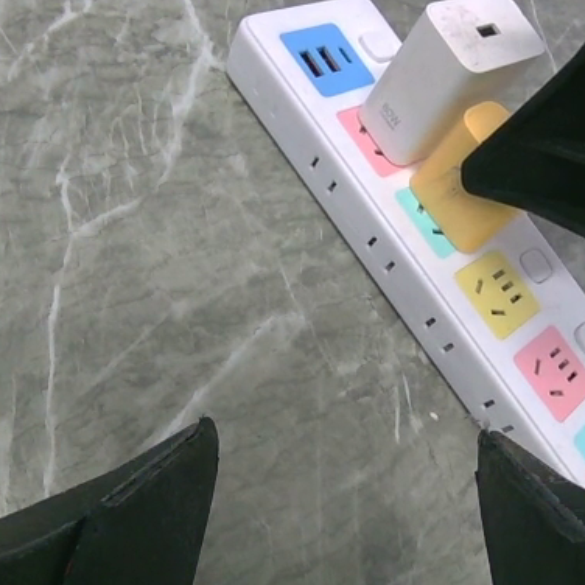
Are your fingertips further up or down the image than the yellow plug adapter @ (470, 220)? In the image, the fingertips appear further down.
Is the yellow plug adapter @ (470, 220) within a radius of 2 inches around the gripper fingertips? No.
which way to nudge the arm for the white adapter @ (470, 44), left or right Right!
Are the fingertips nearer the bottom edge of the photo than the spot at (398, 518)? No.
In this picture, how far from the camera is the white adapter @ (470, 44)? Roughly 8.6 inches from the viewpoint.
